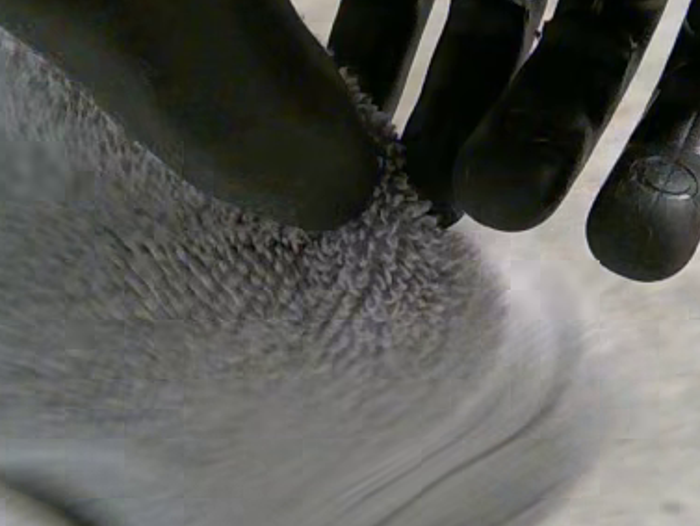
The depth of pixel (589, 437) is 20.2 in.
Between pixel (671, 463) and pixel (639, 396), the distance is 2.0 in.
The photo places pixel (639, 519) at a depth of 19.4 in.
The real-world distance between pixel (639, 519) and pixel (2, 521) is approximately 18.1 in.
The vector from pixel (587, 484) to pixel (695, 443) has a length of 3.3 in.
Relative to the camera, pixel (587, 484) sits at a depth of 19.9 in.
